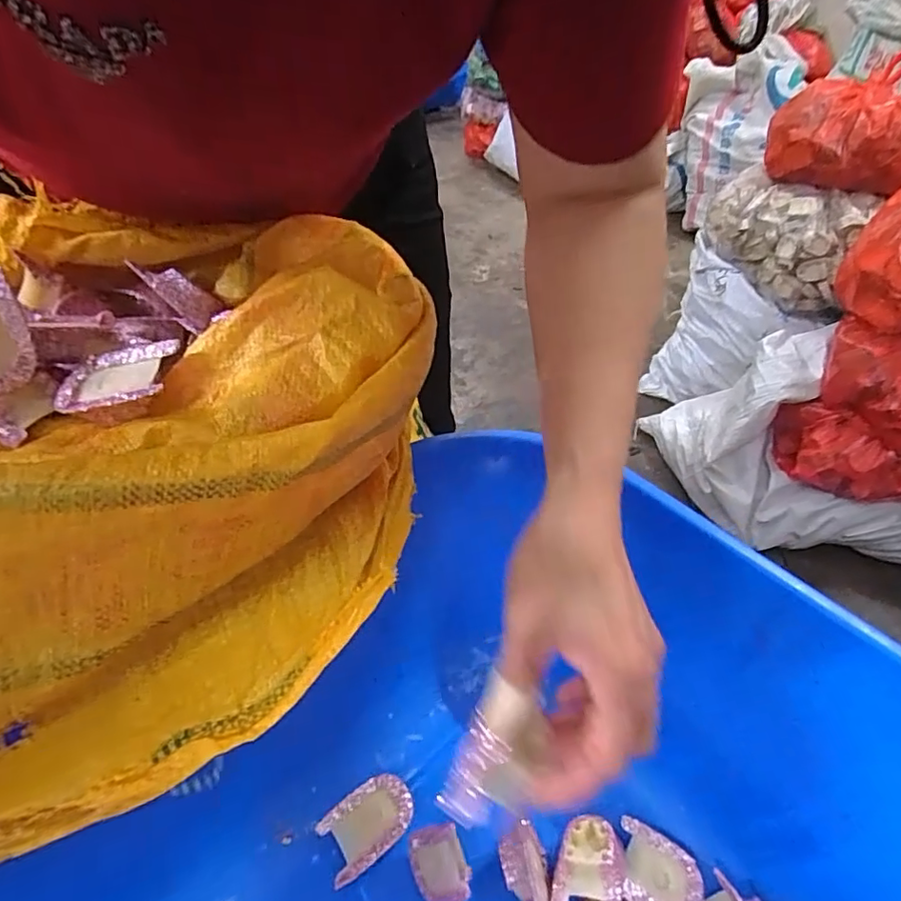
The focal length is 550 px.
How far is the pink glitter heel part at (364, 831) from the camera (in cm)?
35.0
